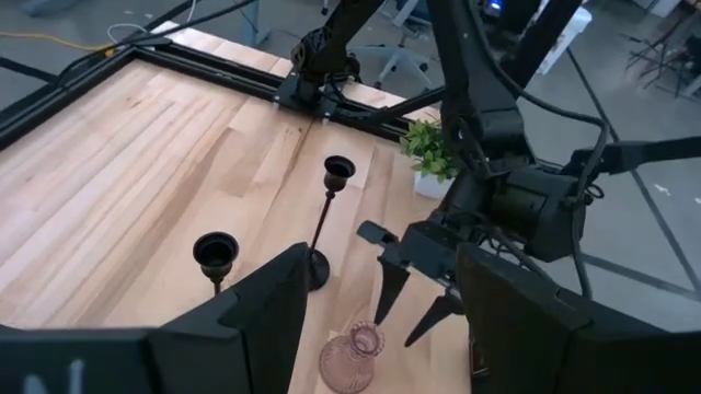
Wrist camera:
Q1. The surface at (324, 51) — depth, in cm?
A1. 62.5

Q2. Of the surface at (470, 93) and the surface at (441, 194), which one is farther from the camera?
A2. surface at (441, 194)

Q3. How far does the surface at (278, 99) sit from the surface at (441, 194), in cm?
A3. 38.0

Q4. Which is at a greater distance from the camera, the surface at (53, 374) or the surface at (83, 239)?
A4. surface at (83, 239)

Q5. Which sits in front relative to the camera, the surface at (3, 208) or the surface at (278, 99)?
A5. surface at (3, 208)

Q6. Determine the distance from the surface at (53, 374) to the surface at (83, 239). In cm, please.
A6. 53.1

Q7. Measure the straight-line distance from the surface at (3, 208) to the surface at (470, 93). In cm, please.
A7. 59.1

